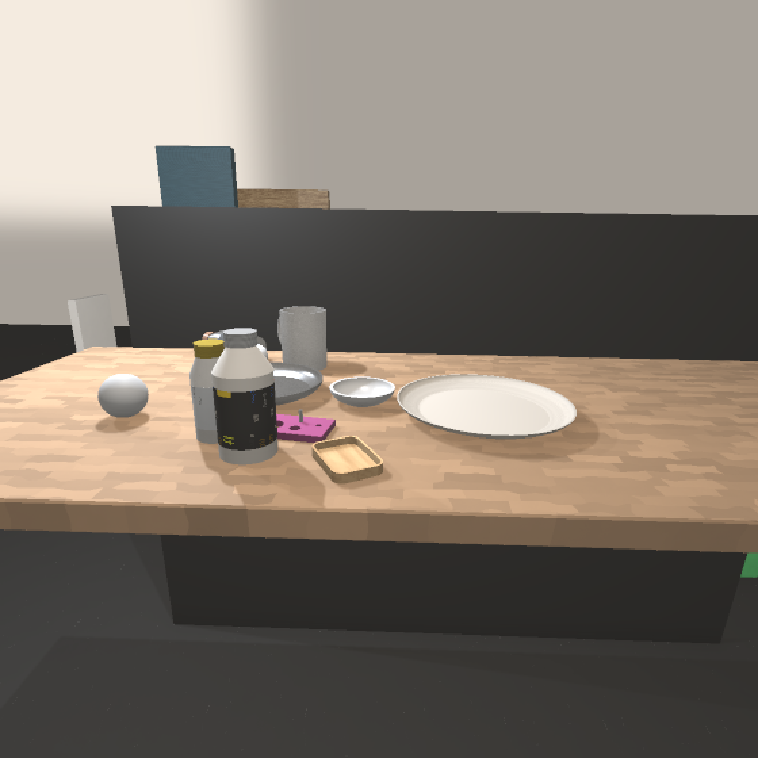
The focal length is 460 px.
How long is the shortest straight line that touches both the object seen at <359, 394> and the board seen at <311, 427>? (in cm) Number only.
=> 4.3
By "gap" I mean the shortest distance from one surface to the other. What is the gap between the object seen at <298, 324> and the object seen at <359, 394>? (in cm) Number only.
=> 11.6
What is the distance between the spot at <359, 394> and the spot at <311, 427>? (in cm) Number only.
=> 13.2
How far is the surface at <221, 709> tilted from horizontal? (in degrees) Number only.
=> 0
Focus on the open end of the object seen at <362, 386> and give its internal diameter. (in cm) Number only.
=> 7.6
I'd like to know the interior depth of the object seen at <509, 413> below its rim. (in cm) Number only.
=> 1.4
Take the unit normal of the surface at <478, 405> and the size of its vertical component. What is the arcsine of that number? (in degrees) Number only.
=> 90
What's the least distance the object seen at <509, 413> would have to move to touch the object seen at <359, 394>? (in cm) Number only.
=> 0.5
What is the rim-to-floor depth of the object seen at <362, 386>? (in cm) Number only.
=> 1.8
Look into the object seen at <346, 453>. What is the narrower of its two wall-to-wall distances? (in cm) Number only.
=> 4.6
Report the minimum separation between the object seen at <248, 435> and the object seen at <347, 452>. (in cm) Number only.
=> 3.6
